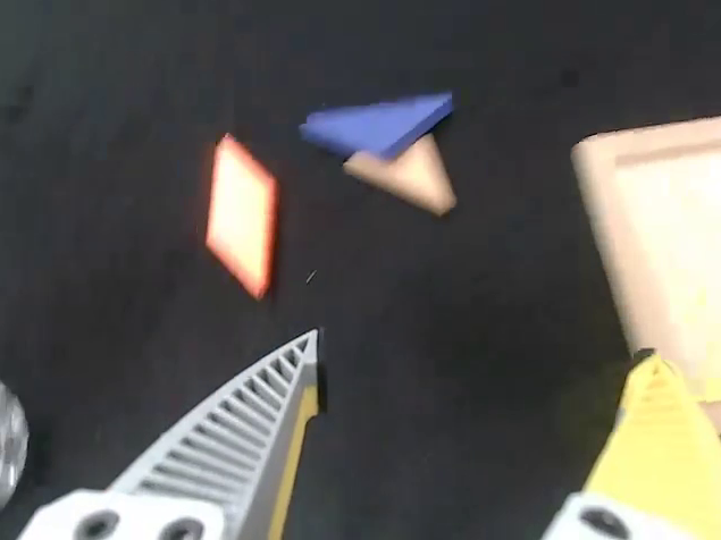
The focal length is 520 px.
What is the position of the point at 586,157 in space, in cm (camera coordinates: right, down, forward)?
(9.2, -4.6, 21.4)

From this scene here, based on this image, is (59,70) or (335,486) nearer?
(335,486)

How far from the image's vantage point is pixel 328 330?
0.679 ft

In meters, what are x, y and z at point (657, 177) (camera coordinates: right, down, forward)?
(0.118, -0.037, 0.208)

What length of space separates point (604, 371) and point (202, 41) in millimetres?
228

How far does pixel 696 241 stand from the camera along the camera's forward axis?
201 millimetres

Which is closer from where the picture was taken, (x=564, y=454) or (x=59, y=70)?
(x=564, y=454)

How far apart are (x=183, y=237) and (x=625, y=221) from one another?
0.594 feet

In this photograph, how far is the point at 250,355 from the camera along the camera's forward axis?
8.16 inches

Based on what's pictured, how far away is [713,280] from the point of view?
0.646 ft

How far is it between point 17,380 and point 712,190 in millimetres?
291

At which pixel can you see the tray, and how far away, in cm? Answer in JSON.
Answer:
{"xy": [656, 225], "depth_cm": 20.3}

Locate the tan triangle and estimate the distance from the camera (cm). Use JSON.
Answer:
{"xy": [407, 178], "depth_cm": 21.8}

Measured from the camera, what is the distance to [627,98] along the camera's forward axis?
0.22 m

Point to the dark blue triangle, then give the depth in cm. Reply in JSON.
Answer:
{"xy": [378, 121], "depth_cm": 22.5}

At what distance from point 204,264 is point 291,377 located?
0.12 m

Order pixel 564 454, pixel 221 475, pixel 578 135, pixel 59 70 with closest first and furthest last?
pixel 221 475
pixel 564 454
pixel 578 135
pixel 59 70

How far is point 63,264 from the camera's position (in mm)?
225

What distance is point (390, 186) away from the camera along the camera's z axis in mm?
219

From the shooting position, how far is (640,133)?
0.699ft
